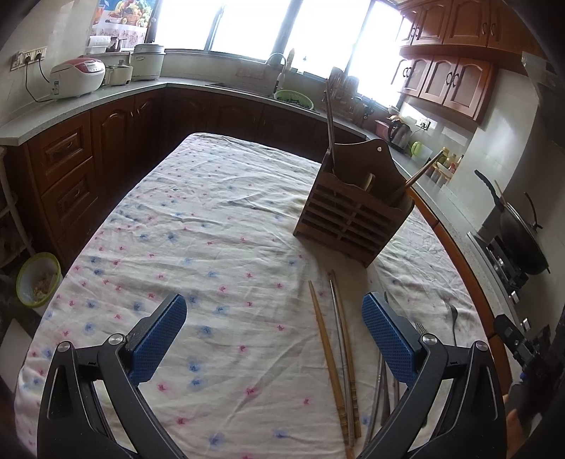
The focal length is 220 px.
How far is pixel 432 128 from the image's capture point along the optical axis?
4.074ft

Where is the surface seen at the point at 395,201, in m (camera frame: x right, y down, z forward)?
(0.194, -0.048, 0.302)

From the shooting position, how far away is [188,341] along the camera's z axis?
0.179 meters

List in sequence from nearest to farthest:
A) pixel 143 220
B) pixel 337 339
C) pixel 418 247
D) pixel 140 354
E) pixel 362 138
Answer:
pixel 140 354 < pixel 337 339 < pixel 143 220 < pixel 418 247 < pixel 362 138

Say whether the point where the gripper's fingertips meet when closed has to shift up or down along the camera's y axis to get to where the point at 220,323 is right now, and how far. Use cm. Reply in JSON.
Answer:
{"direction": "down", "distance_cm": 5.9}

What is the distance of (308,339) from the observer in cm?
21.7

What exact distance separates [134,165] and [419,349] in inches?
59.13

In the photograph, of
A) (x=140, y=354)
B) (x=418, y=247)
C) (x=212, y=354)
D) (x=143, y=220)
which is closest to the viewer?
(x=140, y=354)

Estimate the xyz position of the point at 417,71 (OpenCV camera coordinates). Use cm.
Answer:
(112.0, -122.9, 104.1)

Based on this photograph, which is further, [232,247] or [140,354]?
[232,247]

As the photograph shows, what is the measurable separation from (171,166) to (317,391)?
445 mm

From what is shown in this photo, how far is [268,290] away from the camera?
0.832 ft

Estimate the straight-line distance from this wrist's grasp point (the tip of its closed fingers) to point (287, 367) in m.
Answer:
0.117

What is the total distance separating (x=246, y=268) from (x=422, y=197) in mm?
812

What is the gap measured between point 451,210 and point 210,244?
956mm

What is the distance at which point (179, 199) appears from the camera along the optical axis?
330mm

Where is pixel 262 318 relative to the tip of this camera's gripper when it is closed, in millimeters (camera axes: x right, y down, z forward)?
(-10, 59, 93)

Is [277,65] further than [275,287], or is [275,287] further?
[277,65]

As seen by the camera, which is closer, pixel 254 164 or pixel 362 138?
pixel 254 164

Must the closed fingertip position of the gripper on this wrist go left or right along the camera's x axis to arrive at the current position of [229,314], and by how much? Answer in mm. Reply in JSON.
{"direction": "left", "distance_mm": 44}

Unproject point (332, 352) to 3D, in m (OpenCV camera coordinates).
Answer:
(0.068, 0.135, 0.210)

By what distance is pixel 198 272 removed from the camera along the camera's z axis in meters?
0.242

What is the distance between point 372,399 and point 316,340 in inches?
4.09

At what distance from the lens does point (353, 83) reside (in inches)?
55.25

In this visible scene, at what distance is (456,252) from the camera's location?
19.96 inches

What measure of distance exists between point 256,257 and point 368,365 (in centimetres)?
20.1

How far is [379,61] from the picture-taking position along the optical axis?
143.3 cm
